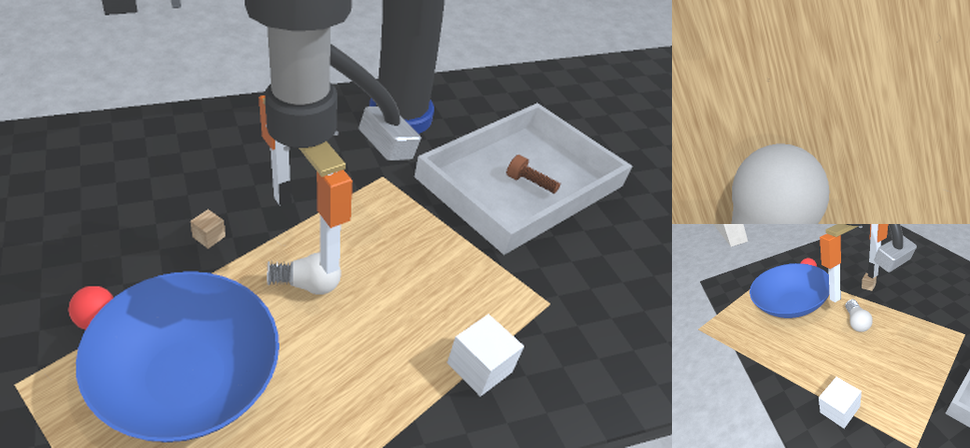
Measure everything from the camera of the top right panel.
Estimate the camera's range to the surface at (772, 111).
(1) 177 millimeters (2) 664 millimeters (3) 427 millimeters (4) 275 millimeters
(1) 177 millimeters
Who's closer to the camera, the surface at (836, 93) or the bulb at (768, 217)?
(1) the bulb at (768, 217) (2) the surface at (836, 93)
(1) the bulb at (768, 217)
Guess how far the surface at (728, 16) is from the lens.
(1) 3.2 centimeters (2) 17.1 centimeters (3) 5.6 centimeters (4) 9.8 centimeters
(2) 17.1 centimeters
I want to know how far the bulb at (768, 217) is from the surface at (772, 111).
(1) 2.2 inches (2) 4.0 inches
(1) 2.2 inches
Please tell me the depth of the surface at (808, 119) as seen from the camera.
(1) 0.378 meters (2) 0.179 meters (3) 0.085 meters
(2) 0.179 meters
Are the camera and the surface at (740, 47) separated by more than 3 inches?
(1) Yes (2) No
(1) Yes
